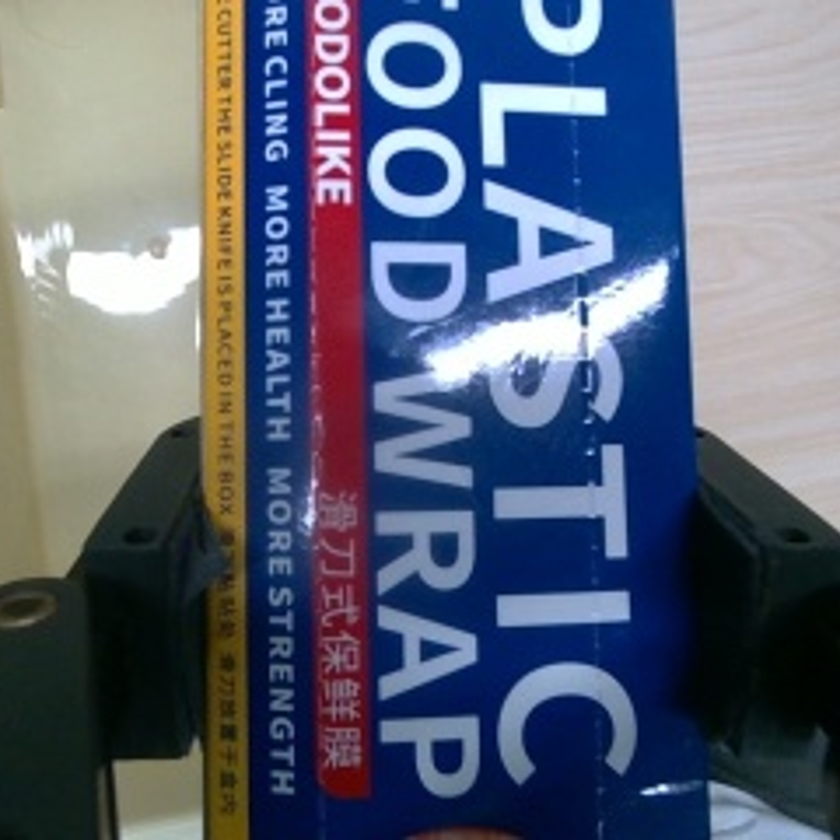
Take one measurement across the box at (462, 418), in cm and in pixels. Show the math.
Physical span ≈ 5.4 cm
Edge pixels: (204, 421), (690, 416)
Span in the image = √((690 − 204)² + (421 − 416)²) = 486 px
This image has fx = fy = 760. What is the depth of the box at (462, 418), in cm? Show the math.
Depth = focal length × physical span ÷ span in the image = 760 × 5.4 ÷ 486 = 8.4 cm
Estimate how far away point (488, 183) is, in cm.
8.6
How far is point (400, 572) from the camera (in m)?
0.082
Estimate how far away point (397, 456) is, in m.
0.083
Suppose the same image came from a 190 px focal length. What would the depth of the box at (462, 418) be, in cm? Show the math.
Depth = focal length × physical span ÷ span in the image = 190 × 5.4 ÷ 486 = 2.1 cm
